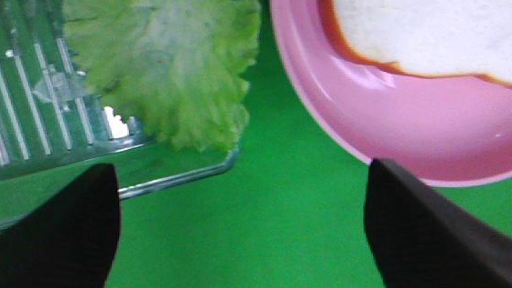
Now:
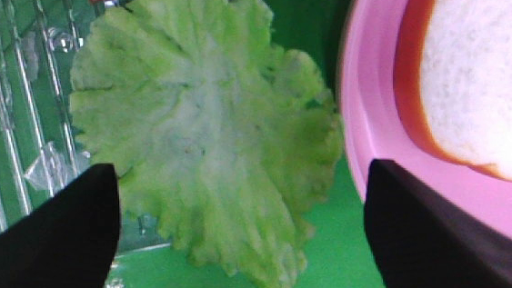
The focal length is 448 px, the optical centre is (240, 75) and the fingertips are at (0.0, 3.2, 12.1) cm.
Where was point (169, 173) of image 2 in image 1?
[148, 82]
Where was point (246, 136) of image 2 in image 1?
[199, 34]
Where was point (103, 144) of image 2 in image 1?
[94, 63]
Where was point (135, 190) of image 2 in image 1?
[123, 99]
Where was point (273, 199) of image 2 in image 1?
[221, 73]
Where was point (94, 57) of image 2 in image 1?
out of view
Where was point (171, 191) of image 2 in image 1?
[151, 96]
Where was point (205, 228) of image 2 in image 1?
[179, 121]
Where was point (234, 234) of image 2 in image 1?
[199, 116]
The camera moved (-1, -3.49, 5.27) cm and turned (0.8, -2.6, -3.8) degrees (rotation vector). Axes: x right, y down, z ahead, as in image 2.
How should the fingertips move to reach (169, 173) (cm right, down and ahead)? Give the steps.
Match in image 1: (148, 82)
Lens distortion: small
Corrected for the turn = (148, 82) rotated by (-0.8, 2.6, 3.8) degrees = (169, 83)
Shift in y = 83 - 173 = -90 px
Pixels from centre = 83 - 75 = 8 px
Depth = (focal length * move down - pixels from centre * move ahead) / shift = (448 * (-3.49) - 8 * 5.27) / (-90) = (-1563.52 - 42.16) / (-90) = -1605.68 / (-90) = 17.8 cm
Right of the camera = (x - centre x) * depth / focal length = (169 - 240) * 17.8 / 448 = -2.8 cm
Down from the camera = (y - centre y) * depth / focal length = (173 - 75) * 17.8 / 448 = 3.9 cm
From the fingertips = (right, down, depth) - fingertips = (-2.8, 3.9, 17.8) - (0.0, 3.2, 12.1) = (-2.8, 0.7, 5.7) cm
Between the fingers? no
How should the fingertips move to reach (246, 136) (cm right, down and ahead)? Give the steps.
Match in image 1: (199, 34)
Lens distortion: small
Corrected for the turn = (199, 34) rotated by (-0.8, 2.6, 3.8) degrees = (222, 38)
Shift in y = 38 - 136 = -98 px
Pixels from centre = 38 - 75 = -37 px
Depth = (focal length * move down - pixels from centre * move ahead) / shift = (448 * (-3.49) - (-37) * 5.27) / (-98) = (-1563.52 - (-194.99)) / (-98) = -1368.53 / (-98) = 14.0 cm
Right of the camera = (x - centre x) * depth / focal length = (246 - 240) * 14.0 / 448 = 0.2 cm
Down from the camera = (y - centre y) * depth / focal length = (136 - 75) * 14.0 / 448 = 1.9 cm
From the fingertips = (right, down, depth) - fingertips = (0.2, 1.9, 14.0) - (0.0, 3.2, 12.1) = (0.2, -1.3, 1.9) cm
Between the fingers? no
